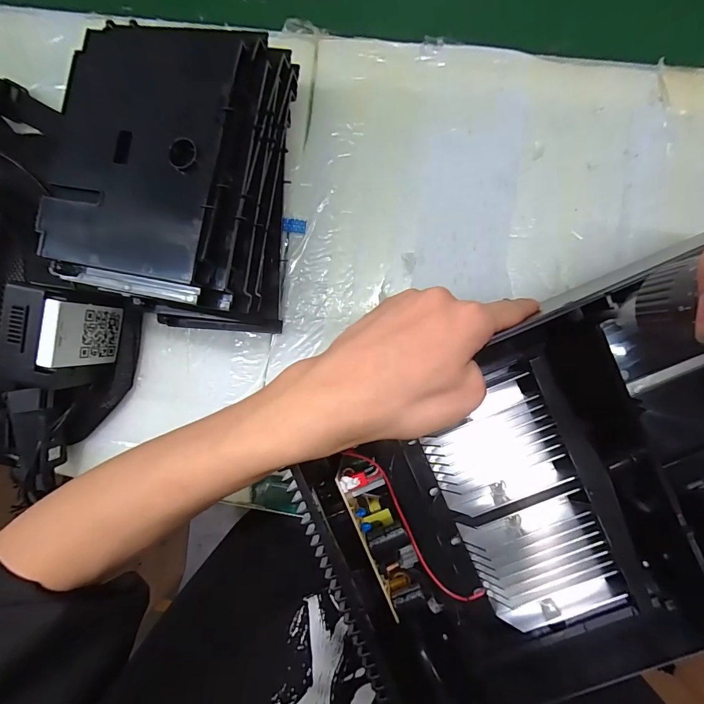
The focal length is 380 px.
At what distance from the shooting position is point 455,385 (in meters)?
0.178

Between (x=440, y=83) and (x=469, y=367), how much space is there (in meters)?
0.276

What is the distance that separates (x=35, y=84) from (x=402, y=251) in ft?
1.214

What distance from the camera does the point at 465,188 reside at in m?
0.326

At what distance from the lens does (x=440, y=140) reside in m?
0.324

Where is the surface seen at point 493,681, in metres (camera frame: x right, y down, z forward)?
(0.084, 0.196, 0.224)

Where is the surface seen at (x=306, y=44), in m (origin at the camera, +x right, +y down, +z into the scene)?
(-0.041, -0.275, 0.337)

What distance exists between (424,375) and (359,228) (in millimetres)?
202

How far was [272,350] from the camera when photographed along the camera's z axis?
34.5 cm

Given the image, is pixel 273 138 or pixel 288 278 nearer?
pixel 273 138

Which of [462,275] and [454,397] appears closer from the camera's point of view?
[454,397]

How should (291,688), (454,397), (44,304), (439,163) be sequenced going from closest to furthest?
(454,397), (291,688), (44,304), (439,163)

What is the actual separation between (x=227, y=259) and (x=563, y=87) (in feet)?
1.032

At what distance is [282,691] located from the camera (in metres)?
0.230

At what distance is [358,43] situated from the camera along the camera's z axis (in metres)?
0.326

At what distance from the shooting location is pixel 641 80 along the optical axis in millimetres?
314

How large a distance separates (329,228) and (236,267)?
0.103m

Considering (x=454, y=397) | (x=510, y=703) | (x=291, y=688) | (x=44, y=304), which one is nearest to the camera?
(x=454, y=397)

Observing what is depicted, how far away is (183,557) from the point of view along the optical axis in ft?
1.385

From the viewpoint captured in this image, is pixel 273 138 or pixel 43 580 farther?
pixel 273 138

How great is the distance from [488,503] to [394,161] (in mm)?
280

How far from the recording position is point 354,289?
33.7 centimetres

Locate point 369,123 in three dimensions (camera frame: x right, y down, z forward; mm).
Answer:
(16, -199, 329)
